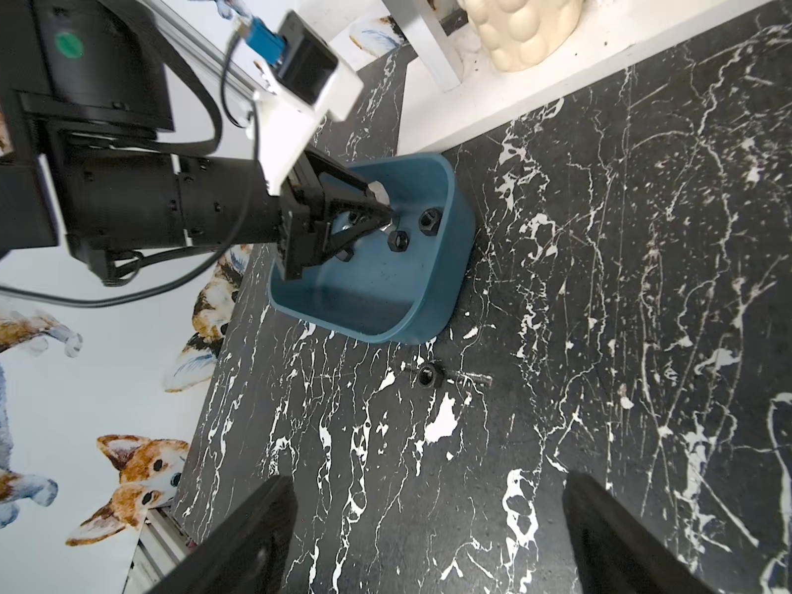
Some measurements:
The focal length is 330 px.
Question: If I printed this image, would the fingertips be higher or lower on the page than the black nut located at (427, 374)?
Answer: lower

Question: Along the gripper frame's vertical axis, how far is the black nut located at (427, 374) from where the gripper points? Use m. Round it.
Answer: down 0.10 m

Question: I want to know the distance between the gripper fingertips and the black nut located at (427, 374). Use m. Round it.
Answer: 0.21 m

